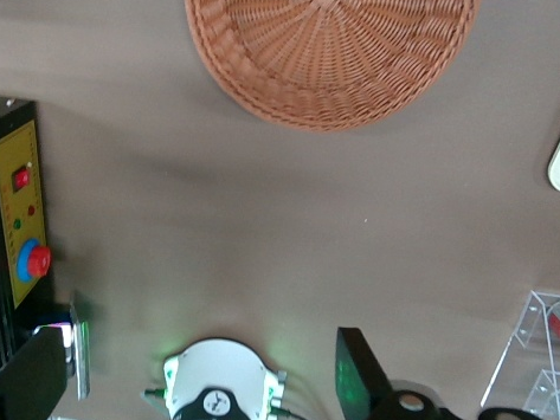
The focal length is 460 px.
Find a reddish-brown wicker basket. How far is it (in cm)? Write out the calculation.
Position in the image: (332, 6)
Endpoints: (187, 13), (475, 13)
Span in pixels = 475 − 187 = 288 px
True span ≈ 28.8 cm
Distance = focal length × true span / span in pixels = 460 × 28.8 / 288 = 46.0 cm
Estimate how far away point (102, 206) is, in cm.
64.5
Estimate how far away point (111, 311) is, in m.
0.73
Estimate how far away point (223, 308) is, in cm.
70.3
